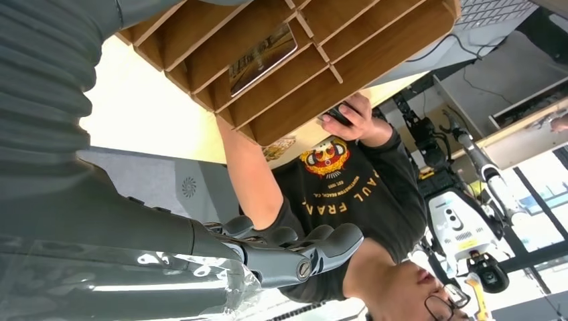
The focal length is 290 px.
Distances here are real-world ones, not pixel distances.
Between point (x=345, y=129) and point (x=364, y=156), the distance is 18.4 centimeters.
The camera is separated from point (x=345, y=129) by 57.0 centimeters.
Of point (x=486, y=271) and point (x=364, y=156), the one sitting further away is point (x=486, y=271).
